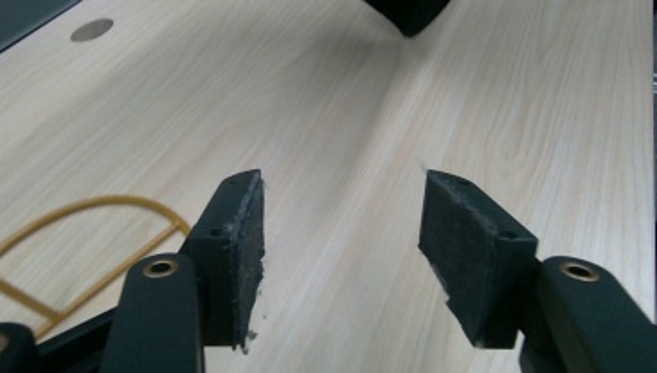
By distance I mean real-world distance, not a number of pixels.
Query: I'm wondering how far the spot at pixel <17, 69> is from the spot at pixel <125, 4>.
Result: about 14.0 cm
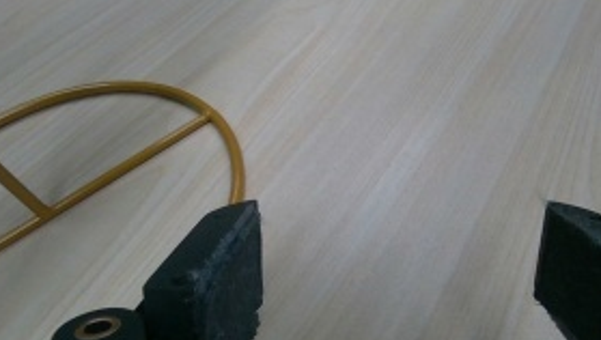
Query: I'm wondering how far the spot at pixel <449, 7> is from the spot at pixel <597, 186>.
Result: about 13.1 cm
